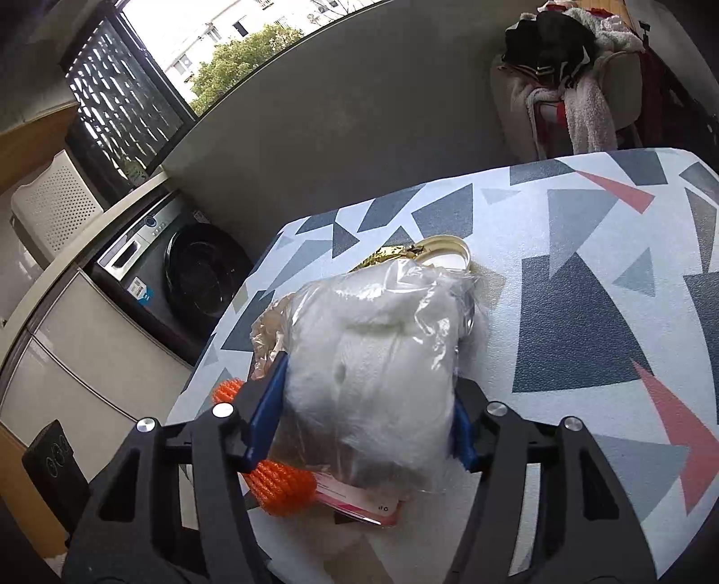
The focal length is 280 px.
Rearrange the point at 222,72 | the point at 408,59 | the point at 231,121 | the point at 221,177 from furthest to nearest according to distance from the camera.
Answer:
1. the point at 222,72
2. the point at 221,177
3. the point at 231,121
4. the point at 408,59

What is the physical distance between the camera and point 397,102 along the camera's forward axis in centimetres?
87.7

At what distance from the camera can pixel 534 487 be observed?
4.48 inches

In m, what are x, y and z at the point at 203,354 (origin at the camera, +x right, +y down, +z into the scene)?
(-0.305, 0.130, 0.469)

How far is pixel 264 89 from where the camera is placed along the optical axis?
0.793 m

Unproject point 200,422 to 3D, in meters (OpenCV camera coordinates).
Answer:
(-0.047, 0.040, 0.065)

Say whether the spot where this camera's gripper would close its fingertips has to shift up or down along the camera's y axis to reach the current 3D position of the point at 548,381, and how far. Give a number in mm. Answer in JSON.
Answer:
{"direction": "down", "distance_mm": 31}

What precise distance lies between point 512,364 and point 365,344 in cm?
15.5

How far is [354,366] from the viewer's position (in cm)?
8.7

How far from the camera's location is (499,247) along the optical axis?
0.273 metres

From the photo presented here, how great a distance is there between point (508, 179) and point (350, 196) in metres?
0.855

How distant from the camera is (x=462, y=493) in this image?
0.138 metres

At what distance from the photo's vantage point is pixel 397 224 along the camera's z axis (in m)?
0.417

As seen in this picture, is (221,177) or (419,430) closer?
(419,430)

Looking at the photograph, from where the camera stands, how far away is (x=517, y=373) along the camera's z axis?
0.581 feet

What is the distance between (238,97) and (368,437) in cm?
115.0

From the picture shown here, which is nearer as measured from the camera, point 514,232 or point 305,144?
point 514,232

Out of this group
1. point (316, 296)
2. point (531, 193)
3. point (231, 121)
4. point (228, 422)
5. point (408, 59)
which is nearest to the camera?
point (228, 422)

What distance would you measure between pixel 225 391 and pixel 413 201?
389 millimetres

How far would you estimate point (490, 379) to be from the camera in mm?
187

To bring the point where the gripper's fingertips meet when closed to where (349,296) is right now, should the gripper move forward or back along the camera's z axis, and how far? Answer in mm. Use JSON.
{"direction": "back", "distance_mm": 24}

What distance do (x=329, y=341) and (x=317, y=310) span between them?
1.7 cm

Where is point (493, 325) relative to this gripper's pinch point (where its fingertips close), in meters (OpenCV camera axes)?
(0.114, -0.004, 0.089)

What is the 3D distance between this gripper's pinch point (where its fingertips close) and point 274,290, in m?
0.383

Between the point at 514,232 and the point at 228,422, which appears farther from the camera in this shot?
the point at 514,232

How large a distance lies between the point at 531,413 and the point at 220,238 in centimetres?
116.0

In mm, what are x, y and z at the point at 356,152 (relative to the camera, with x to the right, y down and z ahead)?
(-13, -538, 1005)
